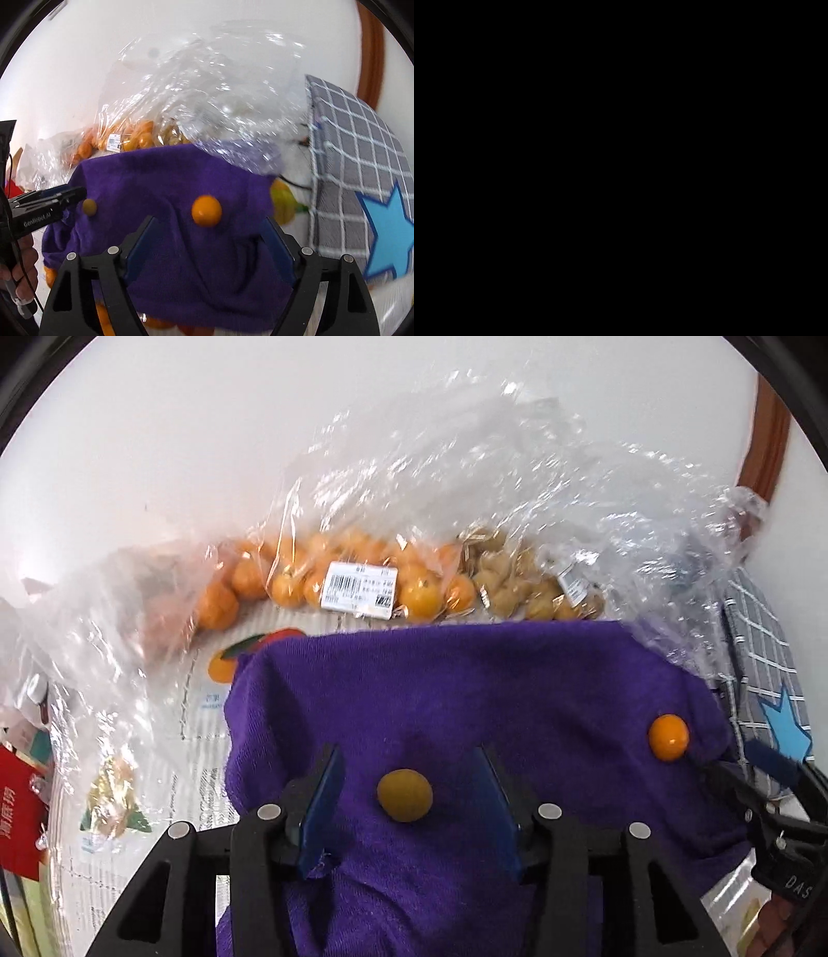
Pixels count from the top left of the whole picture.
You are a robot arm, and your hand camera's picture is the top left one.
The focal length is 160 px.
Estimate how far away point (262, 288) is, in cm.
10.2
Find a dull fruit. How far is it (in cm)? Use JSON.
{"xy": [89, 206], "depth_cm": 19.0}
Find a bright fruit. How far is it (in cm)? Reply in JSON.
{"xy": [206, 211], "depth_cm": 15.6}
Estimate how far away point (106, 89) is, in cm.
25.9
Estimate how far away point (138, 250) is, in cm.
7.2
